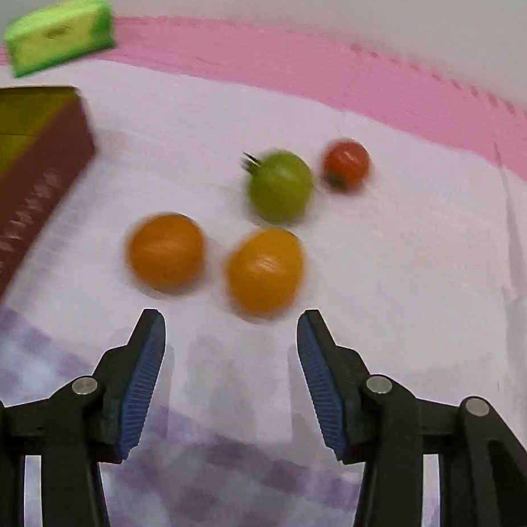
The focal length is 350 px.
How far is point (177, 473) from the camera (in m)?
0.11
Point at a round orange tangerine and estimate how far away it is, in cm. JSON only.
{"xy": [166, 257], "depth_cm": 14.6}
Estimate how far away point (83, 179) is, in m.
0.21
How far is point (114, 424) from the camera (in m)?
0.07
